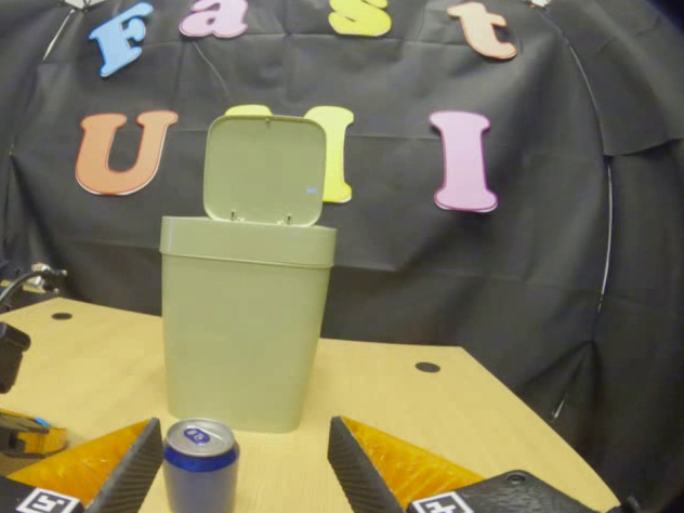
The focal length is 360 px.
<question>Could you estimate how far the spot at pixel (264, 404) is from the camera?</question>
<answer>38.6 centimetres</answer>
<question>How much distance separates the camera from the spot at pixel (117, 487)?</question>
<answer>6.6 centimetres</answer>
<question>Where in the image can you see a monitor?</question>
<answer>I don't see a monitor.</answer>
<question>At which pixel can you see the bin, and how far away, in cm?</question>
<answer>(246, 323), 36.3 centimetres</answer>
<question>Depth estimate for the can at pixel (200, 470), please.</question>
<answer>19.5 centimetres</answer>
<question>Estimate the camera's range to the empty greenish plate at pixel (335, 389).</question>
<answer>I can't tell, because I don't see any empty greenish plate.</answer>
